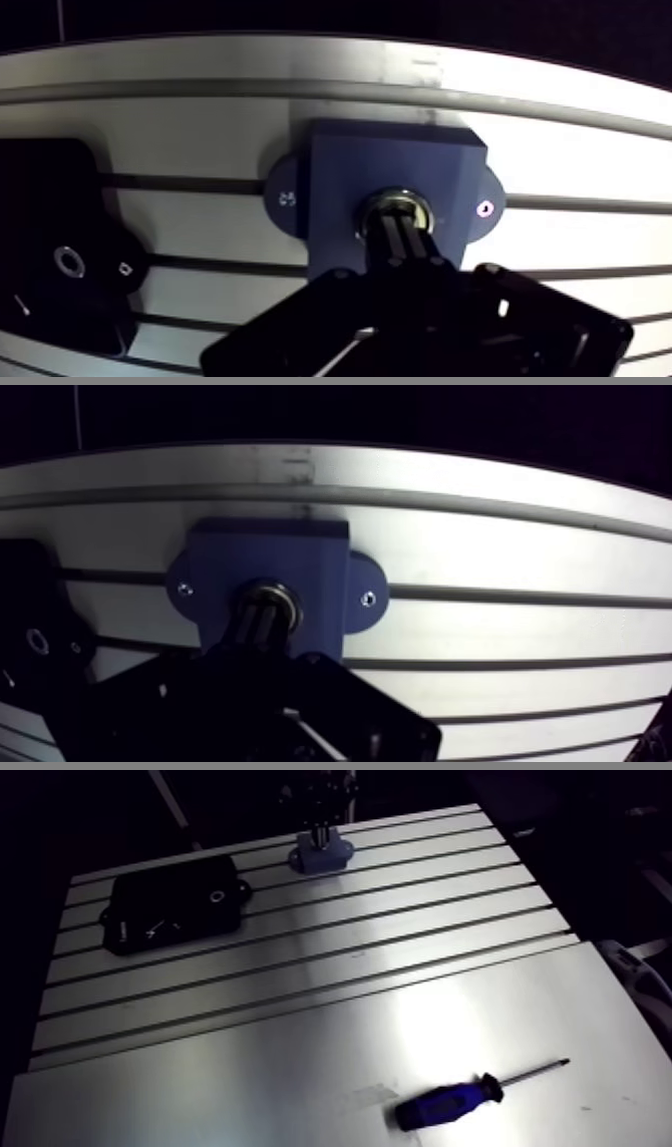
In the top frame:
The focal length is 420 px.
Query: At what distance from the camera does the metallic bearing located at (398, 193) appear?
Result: The depth is 17.3 cm.
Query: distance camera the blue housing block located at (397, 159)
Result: I'd say 16.9 cm.
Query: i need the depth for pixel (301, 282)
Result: I'd estimate 22.9 cm.
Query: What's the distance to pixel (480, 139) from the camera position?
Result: Its depth is about 17.5 cm.
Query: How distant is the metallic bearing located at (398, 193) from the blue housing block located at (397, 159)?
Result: Somewhere around 1.5 cm.
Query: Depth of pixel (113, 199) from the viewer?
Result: It's roughly 20.7 cm from the lens.
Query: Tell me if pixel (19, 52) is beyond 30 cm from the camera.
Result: No
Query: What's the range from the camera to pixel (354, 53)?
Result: I'd estimate 17.4 cm.
